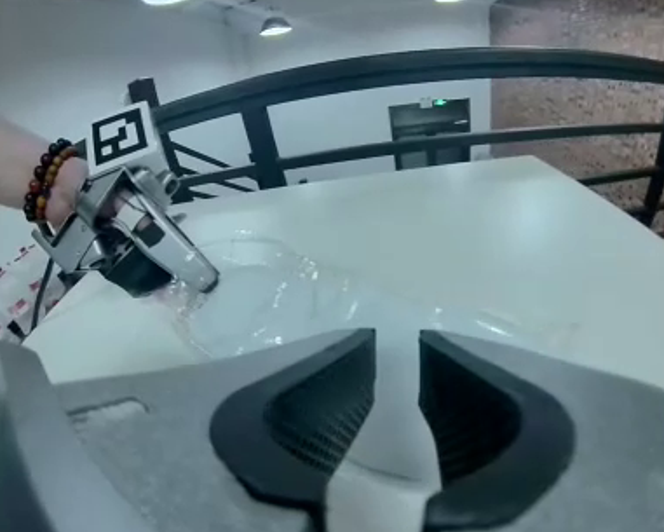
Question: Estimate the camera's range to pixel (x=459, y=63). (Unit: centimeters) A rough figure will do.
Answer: 43 centimeters.

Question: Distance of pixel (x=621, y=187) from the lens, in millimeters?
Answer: About 1751 millimeters.

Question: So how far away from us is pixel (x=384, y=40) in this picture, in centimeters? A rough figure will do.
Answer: That's 387 centimeters.

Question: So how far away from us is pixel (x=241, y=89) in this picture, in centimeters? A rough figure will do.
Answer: Depth: 55 centimeters.

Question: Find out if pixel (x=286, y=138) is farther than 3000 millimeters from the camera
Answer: yep

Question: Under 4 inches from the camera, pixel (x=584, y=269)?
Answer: nope

